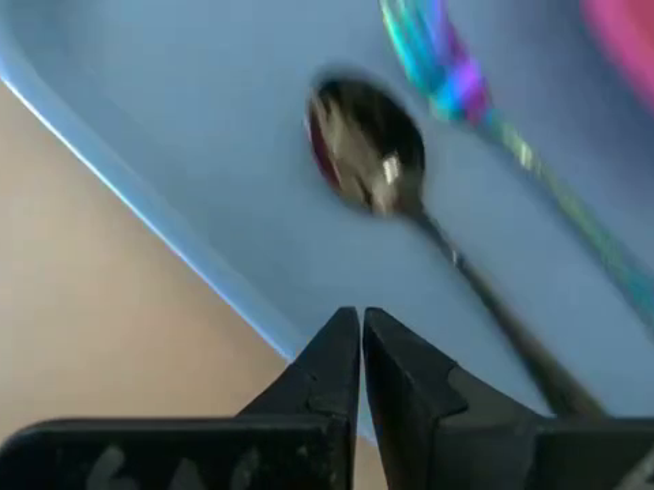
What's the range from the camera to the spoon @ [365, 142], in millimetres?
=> About 179 mm from the camera.
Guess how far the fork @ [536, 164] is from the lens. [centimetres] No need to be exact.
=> I'd say 20 cm.
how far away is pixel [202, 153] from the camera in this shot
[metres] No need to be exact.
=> It's roughly 0.19 m from the lens.
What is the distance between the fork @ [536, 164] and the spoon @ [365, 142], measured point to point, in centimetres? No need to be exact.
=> The distance is about 8 cm.
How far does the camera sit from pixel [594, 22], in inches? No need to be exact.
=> The depth is 8 in.
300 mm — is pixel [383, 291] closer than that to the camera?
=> yes
